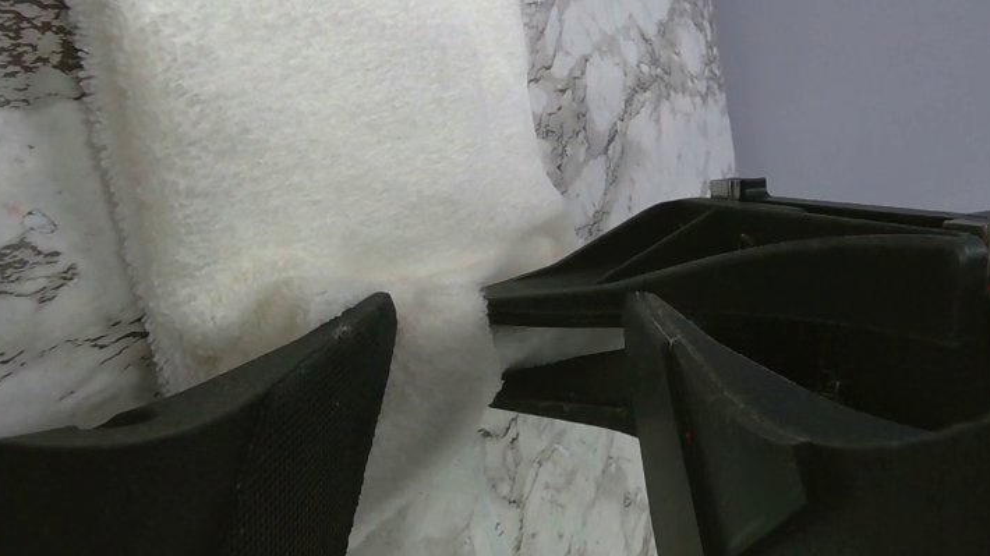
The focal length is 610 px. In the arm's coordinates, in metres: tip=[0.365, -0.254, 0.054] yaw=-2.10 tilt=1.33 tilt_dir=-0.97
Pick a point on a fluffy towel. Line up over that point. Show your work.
Fluffy towel: at (293, 14)
Where the gripper would land: (423, 309)
Gap right in the image ≈ -0.044 m
Gap up in the image ≈ 0.065 m
Image right, in the arm's axes = (cos(yaw), sin(yaw)) = (cos(-2.10), sin(-2.10)) = (-0.505, -0.863)
Image up, in the arm's axes = (-sin(yaw), cos(yaw)) = (0.863, -0.505)
Move = gap right · image right + gap up · image up = -0.044 · (-0.505, -0.863) + 0.065 · (0.863, -0.505) = (0.078, 0.005) m
Target = tip + move = (0.365, -0.254) + (0.078, 0.005) = (0.443, -0.249) m
Distance to move = √(0.078² + 0.005²) = 0.078 m
Lined up to begin with (within 0.02 m)? 0.078 ≥ 0.02, so no
